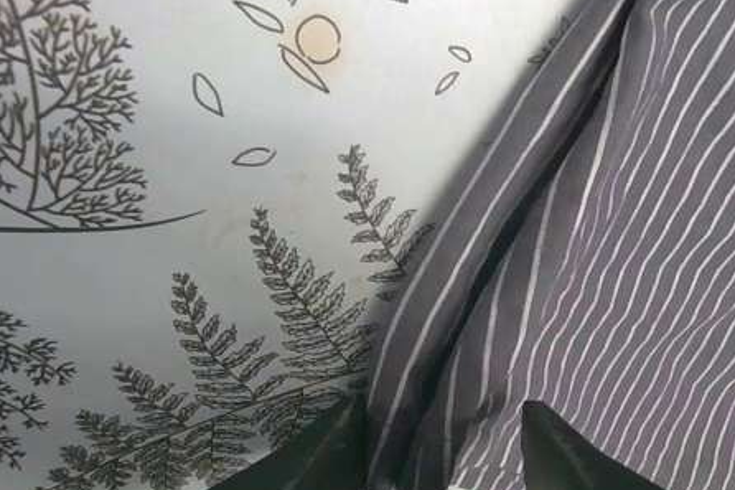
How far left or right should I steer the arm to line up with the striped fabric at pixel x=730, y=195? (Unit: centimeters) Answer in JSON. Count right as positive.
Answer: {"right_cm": 6.8}
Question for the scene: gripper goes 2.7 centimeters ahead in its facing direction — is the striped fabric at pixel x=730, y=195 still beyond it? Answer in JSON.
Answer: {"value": true}
